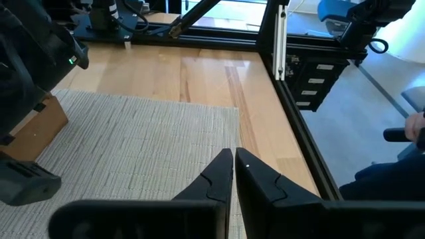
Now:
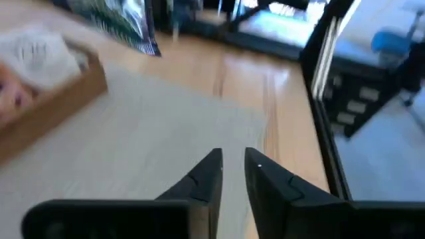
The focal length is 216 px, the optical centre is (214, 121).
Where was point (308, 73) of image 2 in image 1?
[267, 58]
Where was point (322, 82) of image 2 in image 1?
[282, 65]
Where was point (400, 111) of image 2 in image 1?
[352, 72]
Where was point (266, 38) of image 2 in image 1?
[220, 29]
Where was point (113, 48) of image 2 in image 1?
hidden
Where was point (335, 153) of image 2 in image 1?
[306, 130]
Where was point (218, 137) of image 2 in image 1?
[194, 141]
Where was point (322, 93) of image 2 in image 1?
[284, 75]
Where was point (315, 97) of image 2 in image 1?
[278, 80]
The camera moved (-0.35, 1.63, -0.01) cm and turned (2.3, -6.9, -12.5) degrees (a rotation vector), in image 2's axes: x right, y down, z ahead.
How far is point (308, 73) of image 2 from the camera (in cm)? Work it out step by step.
Match in image 1: (267, 58)
Lens distortion: small
Without the rotation = (267, 58) rotated by (-2.3, 6.9, 12.5) degrees = (307, 81)
Parallax in y = 81 - 73 = 8 px, too small to triangulate
Depth by eye ≈ 48.1 cm
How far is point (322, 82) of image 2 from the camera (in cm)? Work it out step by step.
Match in image 1: (282, 65)
Lens distortion: small
Without the rotation = (282, 65) rotated by (-2.3, 6.9, 12.5) degrees = (321, 91)
Parallax in y = 91 - 82 = 9 px, too small to triangulate
Depth by eye ≈ 43.0 cm
